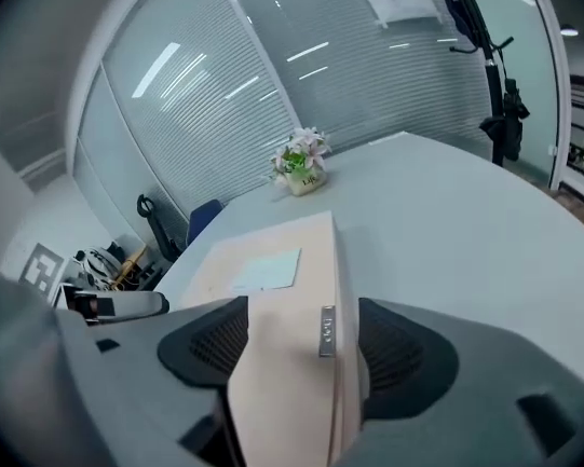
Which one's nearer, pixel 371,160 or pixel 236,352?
Pixel 236,352

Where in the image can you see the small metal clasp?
327,331

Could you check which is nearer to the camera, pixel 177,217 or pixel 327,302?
Pixel 327,302

